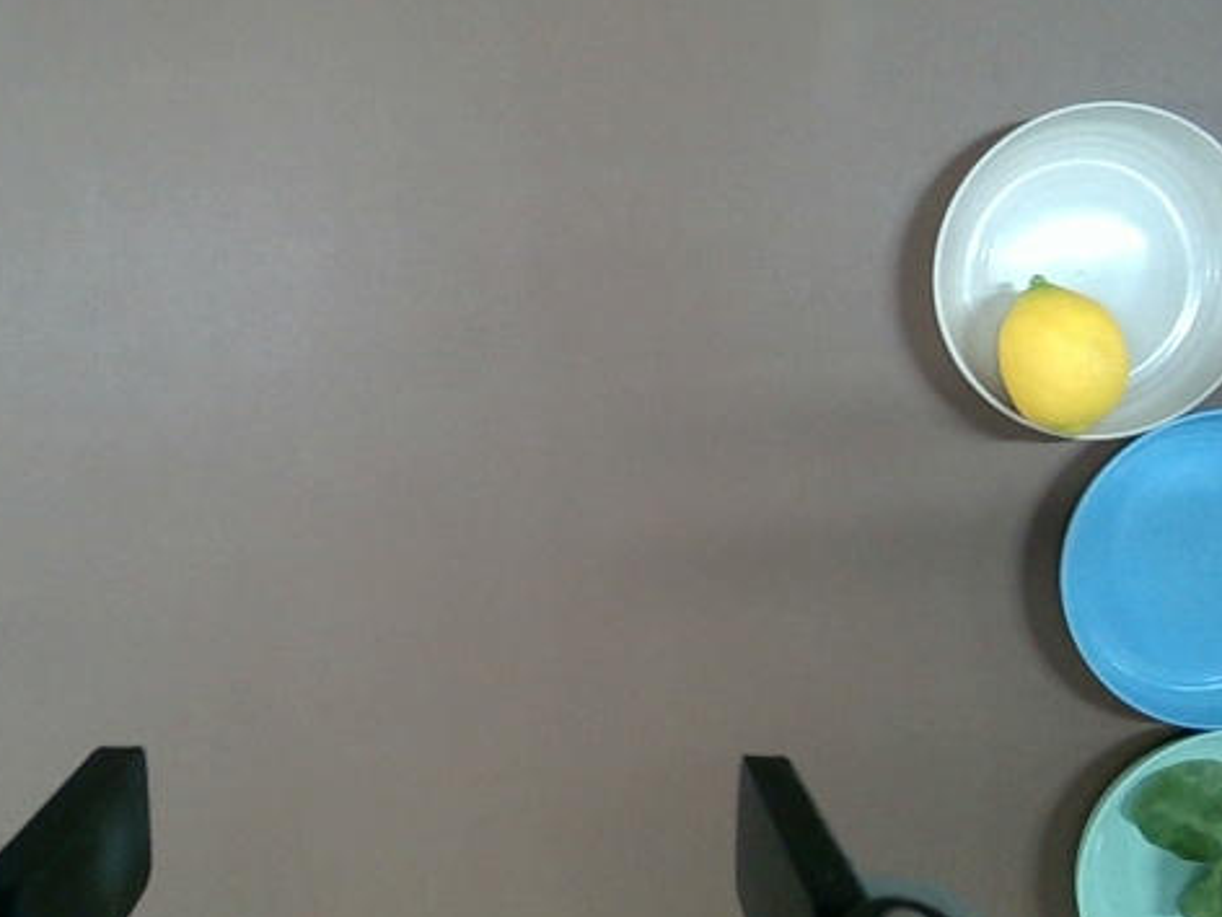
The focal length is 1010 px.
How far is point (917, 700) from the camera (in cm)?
63.4
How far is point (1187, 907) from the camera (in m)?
0.624
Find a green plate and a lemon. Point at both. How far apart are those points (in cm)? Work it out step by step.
Green plate: pixel (1117, 900), depth: about 63.4 cm
Lemon: pixel (1065, 358), depth: about 55.8 cm
Offset across the image: about 34.8 cm
Depth offset = 63.4 - 55.8 = 7.6 cm
Distance = sqrt(offset across the image^2 + depth offset^2) = sqrt(34.8^2 + 7.6^2) = 35.6 cm
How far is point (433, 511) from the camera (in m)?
0.626
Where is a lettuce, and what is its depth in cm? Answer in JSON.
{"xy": [1218, 853], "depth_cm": 61.2}
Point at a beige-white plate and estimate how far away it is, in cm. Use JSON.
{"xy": [1124, 211], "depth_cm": 60.1}
